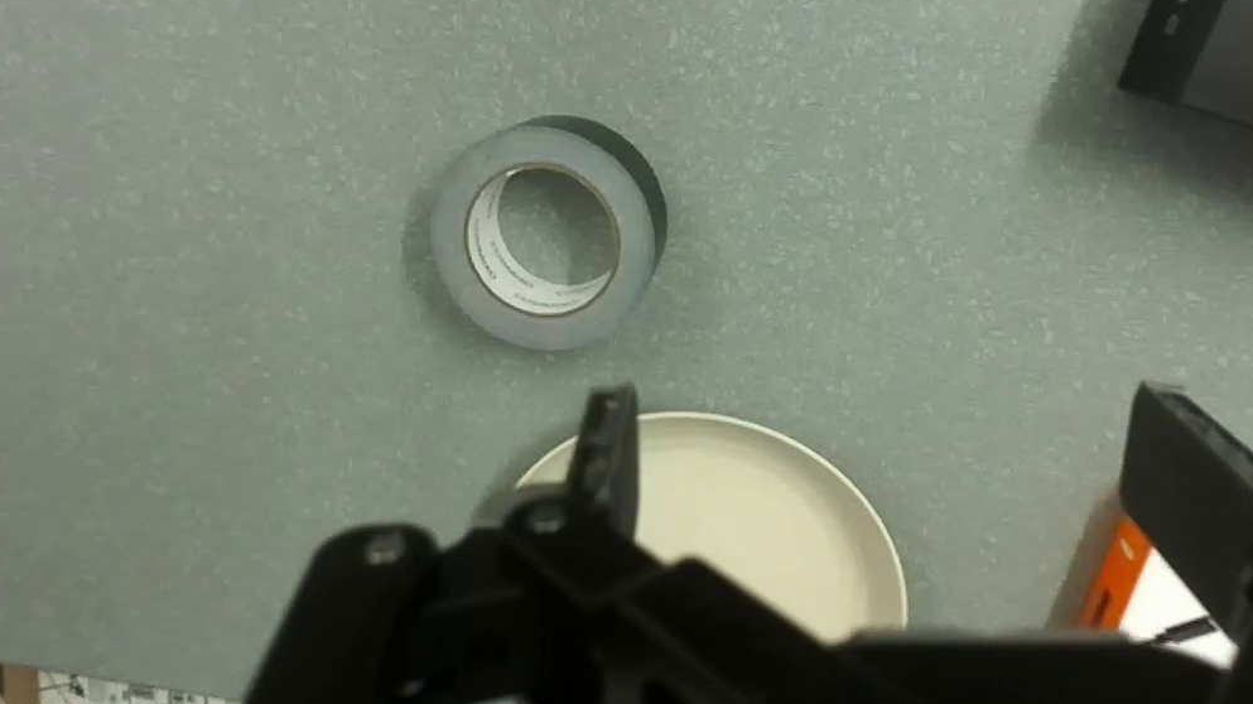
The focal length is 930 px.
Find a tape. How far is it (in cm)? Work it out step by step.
Position in the image: (547, 314)
Edges: (466, 312), (633, 146)
Size in pixels = √((633 − 466)² + (312 − 146)²) = 235 px
Physical size ≈ 12.6 cm
Depth = focal length × physical size / size in pixels = 930 × 12.6 / 235 = 49.9 cm
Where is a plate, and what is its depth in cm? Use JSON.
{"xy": [753, 507], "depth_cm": 55.7}
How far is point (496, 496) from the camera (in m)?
0.577
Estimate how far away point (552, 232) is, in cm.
52.3
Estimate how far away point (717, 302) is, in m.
0.524
